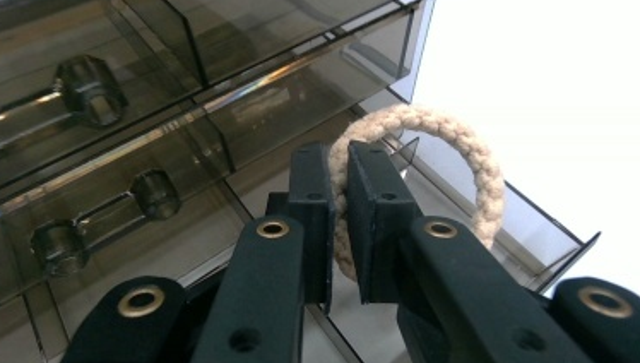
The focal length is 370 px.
How far is it from the point at column 113, row 89 over to the point at column 382, row 281 (centimetres)?
Answer:
6.7cm.
How far is it from the point at column 124, row 83 over to the point at column 291, row 242 (centimetres)?
Answer:
4.8cm.
How far is it from the point at column 539, row 261 over to the point at column 40, row 153 (centimetres)?
Answer:
15.8cm.
I want to know how far the point at column 291, row 242 is from the camera. (Unit: centimetres)
Answer:
7.0cm.
what is distance of the point at column 601, row 166 to the camera
(Unit: centimetres)
Answer:
16.9cm.
From the camera's point of view, is the point at column 124, row 83 more than 20cm away? Write 1 for yes and 0 for no.
Answer:
0
At what distance from the camera does the point at column 113, row 89 appear (centimetres)?
Answer:
6.8cm.
